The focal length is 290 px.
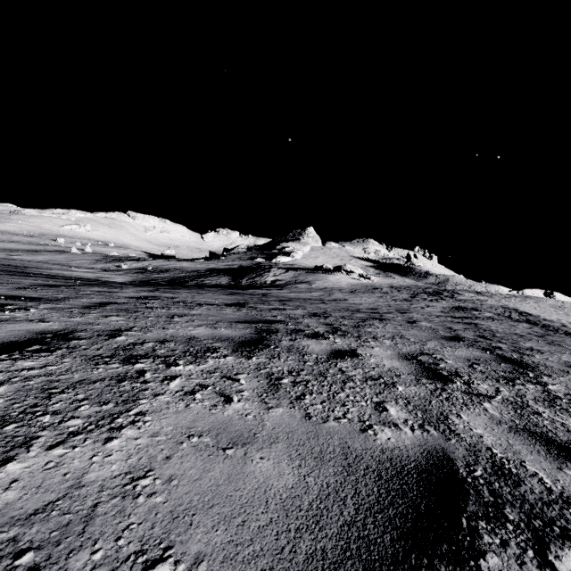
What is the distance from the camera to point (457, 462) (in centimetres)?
158

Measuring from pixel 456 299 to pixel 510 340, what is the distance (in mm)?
18706

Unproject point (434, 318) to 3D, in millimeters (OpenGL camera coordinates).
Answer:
(6003, -1308, -11469)

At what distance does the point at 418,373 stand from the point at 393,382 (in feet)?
1.97

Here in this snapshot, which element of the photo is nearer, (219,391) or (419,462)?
(419,462)

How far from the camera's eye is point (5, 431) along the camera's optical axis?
132 centimetres

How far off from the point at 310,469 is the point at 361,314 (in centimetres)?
818

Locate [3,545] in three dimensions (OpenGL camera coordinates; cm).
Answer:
(-83, -76, -84)

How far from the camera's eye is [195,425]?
1587 millimetres

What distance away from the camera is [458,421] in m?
2.11

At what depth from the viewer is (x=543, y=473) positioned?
5.24ft

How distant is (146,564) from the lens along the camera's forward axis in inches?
33.1

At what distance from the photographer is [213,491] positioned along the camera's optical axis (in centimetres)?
115

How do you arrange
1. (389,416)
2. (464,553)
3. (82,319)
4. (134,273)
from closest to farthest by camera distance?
(464,553) < (389,416) < (82,319) < (134,273)

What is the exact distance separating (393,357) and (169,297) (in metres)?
5.52

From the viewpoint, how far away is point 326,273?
33375 millimetres

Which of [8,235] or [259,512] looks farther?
[8,235]

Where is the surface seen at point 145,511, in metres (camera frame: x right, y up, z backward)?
(-0.49, -0.80, -1.01)

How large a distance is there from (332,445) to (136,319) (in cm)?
333

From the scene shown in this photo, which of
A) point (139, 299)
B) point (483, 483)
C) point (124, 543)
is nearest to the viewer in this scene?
point (124, 543)

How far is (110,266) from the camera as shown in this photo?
41.5 meters

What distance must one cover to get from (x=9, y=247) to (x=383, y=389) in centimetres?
7543

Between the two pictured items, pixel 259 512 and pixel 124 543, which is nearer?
pixel 124 543
